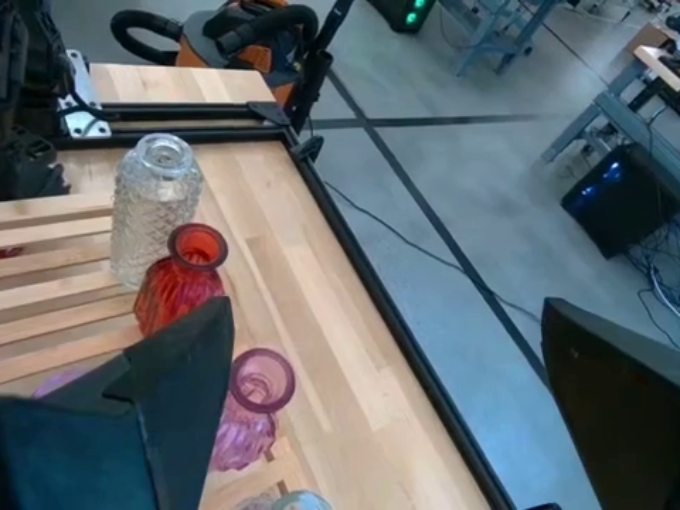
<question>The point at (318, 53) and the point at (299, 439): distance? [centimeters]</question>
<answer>150.8</answer>
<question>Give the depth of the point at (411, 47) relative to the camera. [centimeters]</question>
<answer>320.4</answer>
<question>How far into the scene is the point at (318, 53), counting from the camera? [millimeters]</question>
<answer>1688</answer>
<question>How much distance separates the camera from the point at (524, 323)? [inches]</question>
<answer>80.2</answer>
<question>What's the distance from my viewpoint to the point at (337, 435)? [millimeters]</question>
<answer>541</answer>
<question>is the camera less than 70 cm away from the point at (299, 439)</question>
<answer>yes</answer>
